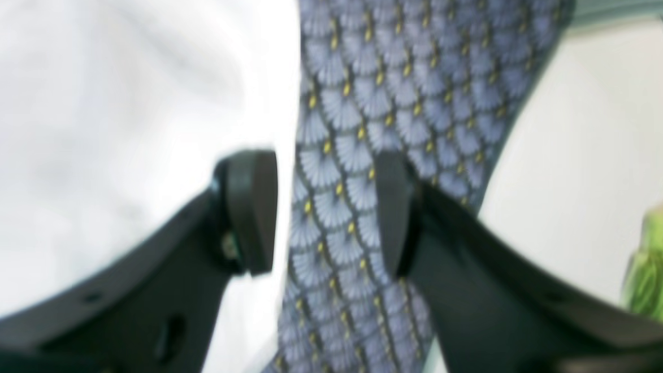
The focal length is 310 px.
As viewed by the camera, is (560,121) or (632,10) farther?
(560,121)

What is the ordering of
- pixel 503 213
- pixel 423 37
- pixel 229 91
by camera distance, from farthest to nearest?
pixel 503 213 > pixel 423 37 > pixel 229 91

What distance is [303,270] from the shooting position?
19.7cm

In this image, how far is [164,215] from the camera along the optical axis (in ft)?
0.516

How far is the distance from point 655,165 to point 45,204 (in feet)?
2.242

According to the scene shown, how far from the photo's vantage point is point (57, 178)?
13.6cm

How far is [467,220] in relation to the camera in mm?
77

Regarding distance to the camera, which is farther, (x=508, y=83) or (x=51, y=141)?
(x=508, y=83)

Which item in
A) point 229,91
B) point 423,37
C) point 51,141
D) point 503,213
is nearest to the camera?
point 51,141

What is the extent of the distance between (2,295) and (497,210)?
331mm

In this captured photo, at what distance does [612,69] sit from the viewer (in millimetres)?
364

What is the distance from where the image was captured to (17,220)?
130 mm

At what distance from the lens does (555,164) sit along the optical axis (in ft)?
1.055

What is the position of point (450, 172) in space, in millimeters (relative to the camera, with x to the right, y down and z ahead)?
(93, -11, 245)

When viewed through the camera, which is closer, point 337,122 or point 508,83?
point 337,122

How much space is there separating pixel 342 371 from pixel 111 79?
225 millimetres

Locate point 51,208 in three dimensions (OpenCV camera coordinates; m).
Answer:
(-0.126, 0.010, 0.136)

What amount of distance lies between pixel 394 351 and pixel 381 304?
0.143ft

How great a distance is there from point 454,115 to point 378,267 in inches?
5.12

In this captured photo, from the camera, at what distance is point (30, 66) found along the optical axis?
129mm

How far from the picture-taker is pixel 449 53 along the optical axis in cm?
23.5

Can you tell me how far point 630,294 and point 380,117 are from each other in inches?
20.07

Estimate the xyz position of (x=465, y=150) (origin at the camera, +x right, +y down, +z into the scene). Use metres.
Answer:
(0.107, -0.029, 0.249)
